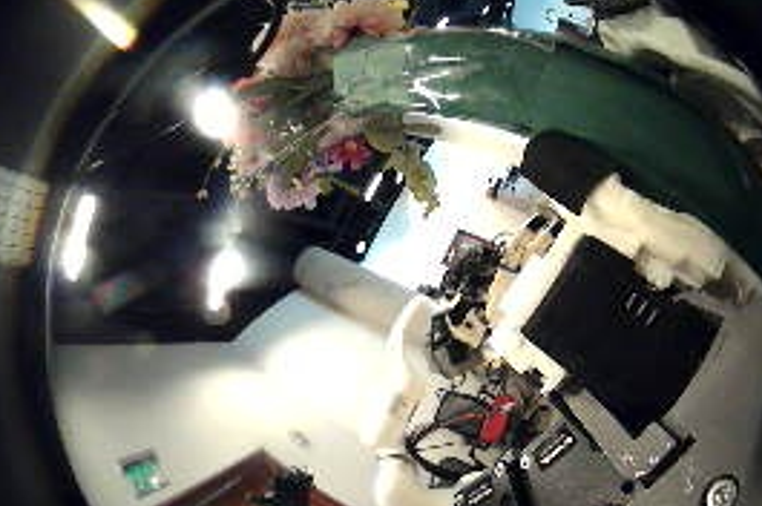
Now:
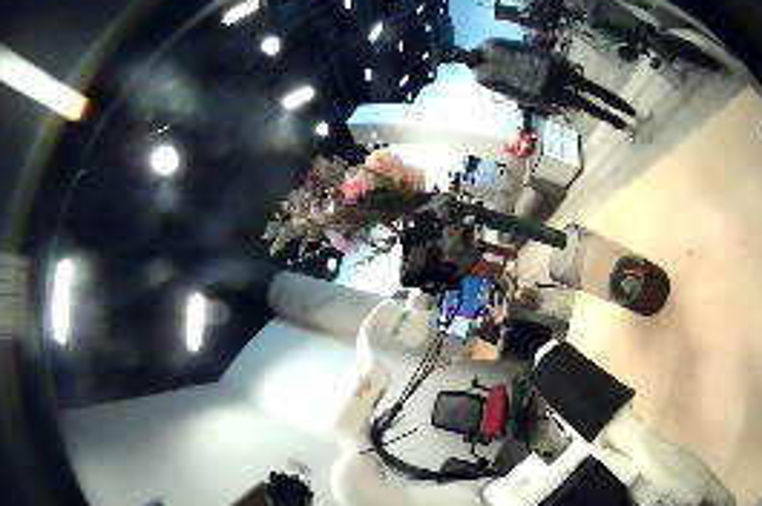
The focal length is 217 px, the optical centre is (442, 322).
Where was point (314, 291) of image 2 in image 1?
[340, 270]
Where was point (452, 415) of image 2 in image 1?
[457, 415]
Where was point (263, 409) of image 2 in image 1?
[273, 378]
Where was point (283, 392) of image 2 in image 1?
[296, 365]
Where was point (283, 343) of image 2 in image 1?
[302, 317]
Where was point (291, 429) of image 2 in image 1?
[299, 402]
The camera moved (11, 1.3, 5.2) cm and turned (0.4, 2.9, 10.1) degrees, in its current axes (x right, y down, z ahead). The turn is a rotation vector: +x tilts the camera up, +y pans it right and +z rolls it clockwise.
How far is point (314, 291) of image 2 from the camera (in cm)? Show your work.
Match in image 1: (340, 270)
Lens distortion: too large to triangulate
Depth by eye ≈ 254.7 cm
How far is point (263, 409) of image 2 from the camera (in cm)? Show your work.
Match in image 1: (273, 378)
Lens distortion: too large to triangulate
Depth by eye ≈ 165.1 cm
